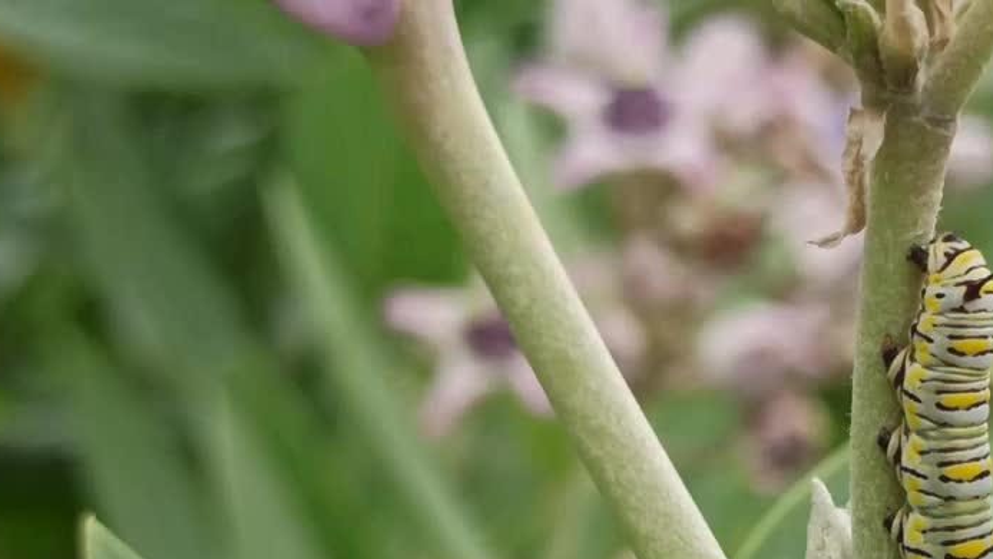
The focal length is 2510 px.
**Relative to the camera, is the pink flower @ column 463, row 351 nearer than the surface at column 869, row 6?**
no

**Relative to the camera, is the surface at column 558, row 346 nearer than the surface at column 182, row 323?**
yes

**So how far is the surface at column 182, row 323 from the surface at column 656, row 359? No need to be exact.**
68 millimetres

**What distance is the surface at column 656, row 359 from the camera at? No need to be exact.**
361 millimetres

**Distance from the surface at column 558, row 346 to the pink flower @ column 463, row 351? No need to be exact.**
202 millimetres

